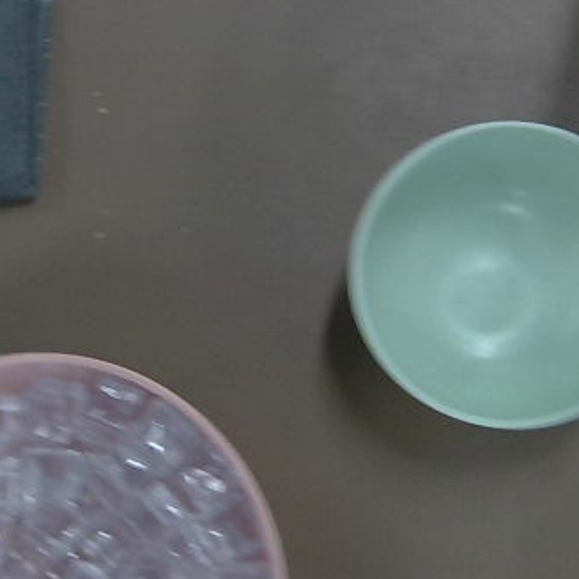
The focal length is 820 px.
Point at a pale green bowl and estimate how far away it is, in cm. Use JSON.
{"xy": [510, 262], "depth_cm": 40.2}
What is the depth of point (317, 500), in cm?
39.8
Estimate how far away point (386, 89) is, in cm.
42.7
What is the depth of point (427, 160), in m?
0.370
